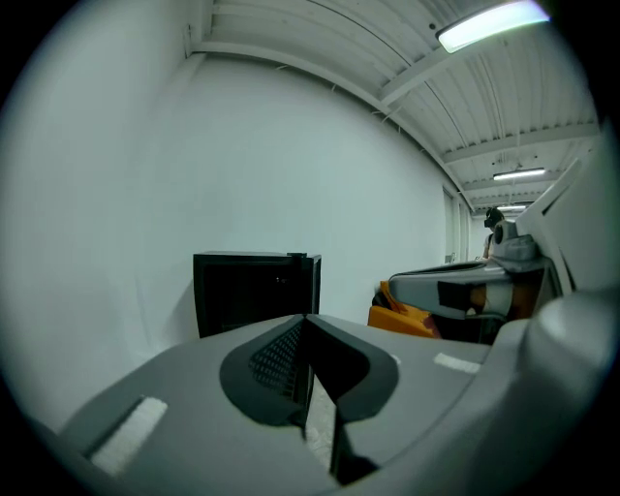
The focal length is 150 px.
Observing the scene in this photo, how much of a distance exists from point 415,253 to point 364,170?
1.12 m

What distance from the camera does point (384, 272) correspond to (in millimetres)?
1237

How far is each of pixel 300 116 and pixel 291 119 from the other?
0.09m

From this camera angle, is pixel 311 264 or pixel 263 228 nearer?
pixel 311 264

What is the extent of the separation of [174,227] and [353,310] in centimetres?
128.0

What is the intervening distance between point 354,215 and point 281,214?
1.807ft

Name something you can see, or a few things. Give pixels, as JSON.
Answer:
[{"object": "fridge", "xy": [254, 292]}]

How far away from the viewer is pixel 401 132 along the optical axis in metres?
1.44

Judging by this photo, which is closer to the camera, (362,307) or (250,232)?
(250,232)

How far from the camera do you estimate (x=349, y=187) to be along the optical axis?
1037mm

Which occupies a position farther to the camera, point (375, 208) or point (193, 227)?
point (375, 208)

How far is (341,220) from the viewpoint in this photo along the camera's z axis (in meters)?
1.01

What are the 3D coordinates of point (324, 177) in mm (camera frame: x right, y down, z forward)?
(88, -472, 939)

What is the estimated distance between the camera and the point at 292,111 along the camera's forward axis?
0.82 metres

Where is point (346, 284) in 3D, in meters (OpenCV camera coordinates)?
(0.260, 0.277, 1.043)

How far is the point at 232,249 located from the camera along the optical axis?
70.4 cm

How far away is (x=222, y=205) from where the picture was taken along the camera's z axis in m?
0.67

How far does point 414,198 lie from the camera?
148.7 centimetres
